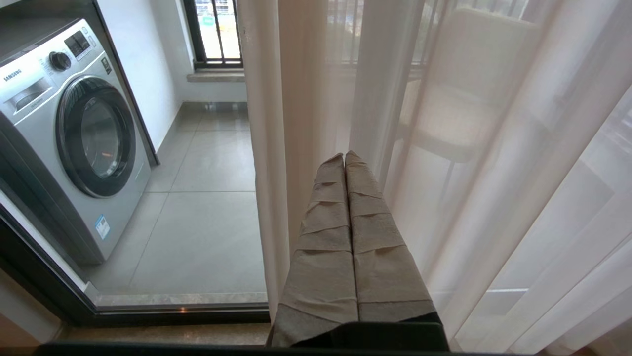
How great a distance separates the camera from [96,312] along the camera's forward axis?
111.1 cm

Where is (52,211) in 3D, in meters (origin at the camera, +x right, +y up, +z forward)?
(-0.898, -0.092, 1.054)

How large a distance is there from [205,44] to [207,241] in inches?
50.15

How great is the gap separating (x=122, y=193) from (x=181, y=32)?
3.404ft

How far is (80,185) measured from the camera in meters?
1.096

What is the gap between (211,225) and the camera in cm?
146.1

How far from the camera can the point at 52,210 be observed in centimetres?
104.9

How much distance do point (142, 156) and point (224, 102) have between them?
711mm

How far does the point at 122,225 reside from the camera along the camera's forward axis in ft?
4.512

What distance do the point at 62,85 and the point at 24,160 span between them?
0.272 meters

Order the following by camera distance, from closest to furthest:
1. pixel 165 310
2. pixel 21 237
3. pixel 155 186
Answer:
pixel 21 237, pixel 165 310, pixel 155 186

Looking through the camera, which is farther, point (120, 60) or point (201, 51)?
point (201, 51)

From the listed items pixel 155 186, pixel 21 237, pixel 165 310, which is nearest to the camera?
pixel 21 237

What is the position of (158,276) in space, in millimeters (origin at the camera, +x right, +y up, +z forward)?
(-656, -376, 1285)

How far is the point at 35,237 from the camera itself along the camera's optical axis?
2.931 ft

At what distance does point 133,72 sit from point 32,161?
706 mm

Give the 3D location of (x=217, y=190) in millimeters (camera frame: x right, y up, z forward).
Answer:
(-520, -32, 1608)

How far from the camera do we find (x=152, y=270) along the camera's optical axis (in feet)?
4.281

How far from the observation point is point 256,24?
315 millimetres

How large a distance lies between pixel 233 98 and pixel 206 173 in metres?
0.634

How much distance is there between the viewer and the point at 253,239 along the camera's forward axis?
1416 mm

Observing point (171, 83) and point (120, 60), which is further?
point (171, 83)

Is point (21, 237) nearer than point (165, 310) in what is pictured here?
Yes
